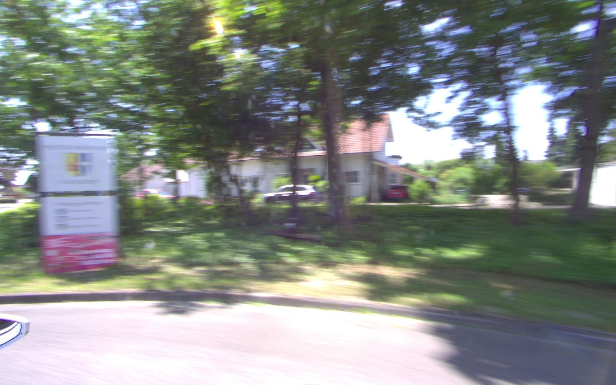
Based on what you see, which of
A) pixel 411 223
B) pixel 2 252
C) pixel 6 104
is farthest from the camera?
pixel 6 104

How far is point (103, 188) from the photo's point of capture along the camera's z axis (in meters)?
6.23

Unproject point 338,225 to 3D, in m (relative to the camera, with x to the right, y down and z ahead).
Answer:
(0.88, 0.77, 9.34)

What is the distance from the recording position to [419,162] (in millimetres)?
70910

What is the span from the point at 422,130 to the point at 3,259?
599 inches

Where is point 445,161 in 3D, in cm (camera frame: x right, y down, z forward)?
(1662, -431, 3828)

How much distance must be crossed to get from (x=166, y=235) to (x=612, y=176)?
24.6 metres

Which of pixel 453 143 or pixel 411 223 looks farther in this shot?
pixel 453 143

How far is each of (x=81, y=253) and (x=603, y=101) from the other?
40.0ft

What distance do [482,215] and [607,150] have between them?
403cm

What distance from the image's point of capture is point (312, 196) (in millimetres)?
22427

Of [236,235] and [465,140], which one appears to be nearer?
[236,235]

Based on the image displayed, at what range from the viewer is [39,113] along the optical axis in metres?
14.5

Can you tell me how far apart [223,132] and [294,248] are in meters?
4.66

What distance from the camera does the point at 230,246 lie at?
7046 mm

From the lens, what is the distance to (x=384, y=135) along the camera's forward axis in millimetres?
28109

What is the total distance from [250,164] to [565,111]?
2559cm

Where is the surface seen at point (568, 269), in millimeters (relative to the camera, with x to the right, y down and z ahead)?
(4000, 1043, 4850)

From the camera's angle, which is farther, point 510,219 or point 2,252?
point 510,219

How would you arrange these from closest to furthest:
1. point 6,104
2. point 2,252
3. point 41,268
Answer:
point 41,268 → point 2,252 → point 6,104

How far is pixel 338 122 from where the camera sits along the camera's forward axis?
20.7 ft

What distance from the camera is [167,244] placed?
7764 mm

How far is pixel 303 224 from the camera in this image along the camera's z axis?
33.7 feet
